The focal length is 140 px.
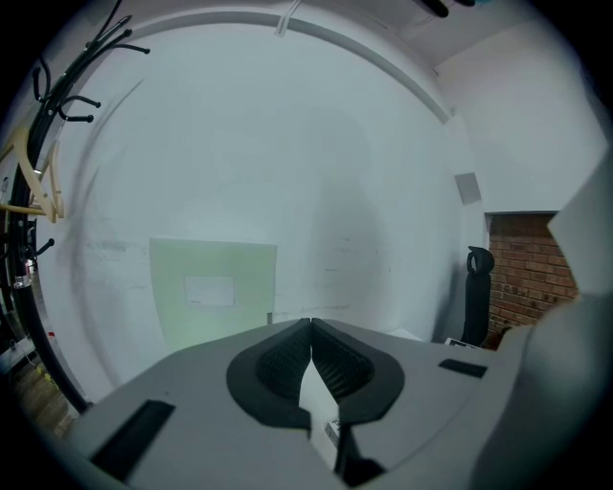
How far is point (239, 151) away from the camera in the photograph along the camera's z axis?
29.4 centimetres

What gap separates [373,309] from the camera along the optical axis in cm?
45.1

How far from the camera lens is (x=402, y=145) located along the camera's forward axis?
481 millimetres

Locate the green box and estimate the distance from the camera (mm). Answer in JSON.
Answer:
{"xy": [213, 292], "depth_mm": 230}

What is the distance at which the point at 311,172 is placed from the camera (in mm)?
356

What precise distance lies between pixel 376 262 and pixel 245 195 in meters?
0.426

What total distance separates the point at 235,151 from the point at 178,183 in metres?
0.153

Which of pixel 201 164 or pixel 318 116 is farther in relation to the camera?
pixel 318 116

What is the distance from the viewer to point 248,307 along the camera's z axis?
261mm

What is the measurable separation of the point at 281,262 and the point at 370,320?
37.4cm

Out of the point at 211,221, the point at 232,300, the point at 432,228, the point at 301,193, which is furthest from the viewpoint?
the point at 432,228

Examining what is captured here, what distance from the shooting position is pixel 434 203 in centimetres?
57.3

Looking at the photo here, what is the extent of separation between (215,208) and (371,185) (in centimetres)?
44.4

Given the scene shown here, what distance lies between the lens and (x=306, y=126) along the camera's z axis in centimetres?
34.3

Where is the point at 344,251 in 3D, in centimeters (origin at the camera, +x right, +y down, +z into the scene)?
(10.2, 1.5, 39.9)

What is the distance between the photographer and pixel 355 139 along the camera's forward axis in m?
0.398

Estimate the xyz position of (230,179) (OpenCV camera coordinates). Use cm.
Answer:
(-17.8, -15.3, 29.3)
